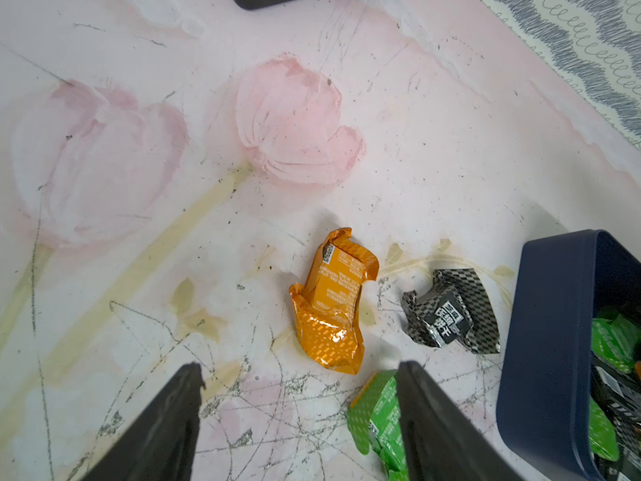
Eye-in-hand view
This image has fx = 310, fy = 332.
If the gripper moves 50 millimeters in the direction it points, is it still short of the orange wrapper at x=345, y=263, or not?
Yep.
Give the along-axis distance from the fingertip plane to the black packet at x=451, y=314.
Approximately 110 millimeters.
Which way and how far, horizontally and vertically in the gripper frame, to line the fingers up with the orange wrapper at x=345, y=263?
31 millimeters right; 42 millimeters down.
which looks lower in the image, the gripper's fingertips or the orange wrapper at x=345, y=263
The gripper's fingertips.
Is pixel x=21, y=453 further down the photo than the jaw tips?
Yep.
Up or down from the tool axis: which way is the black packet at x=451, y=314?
Down.
